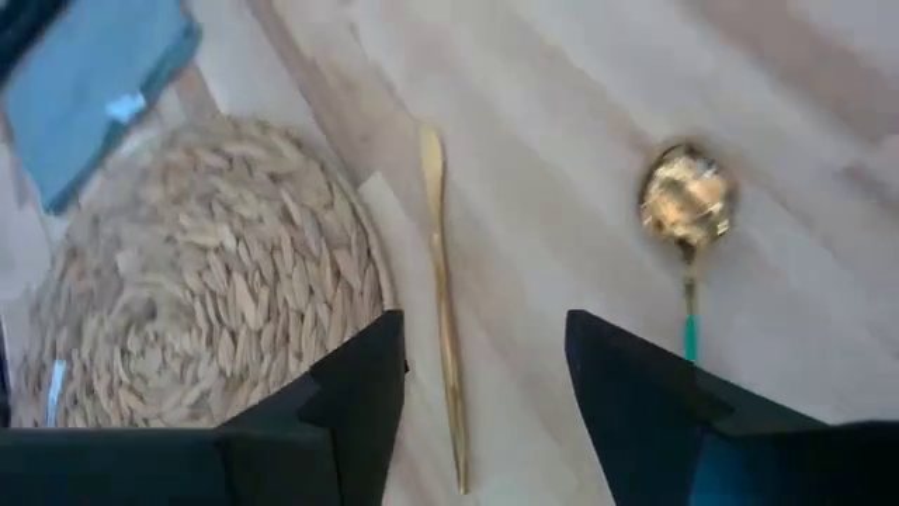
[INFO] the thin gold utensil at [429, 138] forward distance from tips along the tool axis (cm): 20.1
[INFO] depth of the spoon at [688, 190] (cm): 22.1
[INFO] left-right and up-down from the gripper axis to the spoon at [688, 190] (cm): 10.7 to the right; 0.7 up
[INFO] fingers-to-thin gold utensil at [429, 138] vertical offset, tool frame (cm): 2.3 up
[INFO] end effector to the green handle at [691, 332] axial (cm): 8.6
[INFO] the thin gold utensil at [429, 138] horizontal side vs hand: left
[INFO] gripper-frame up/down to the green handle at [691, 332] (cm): 5.1 down
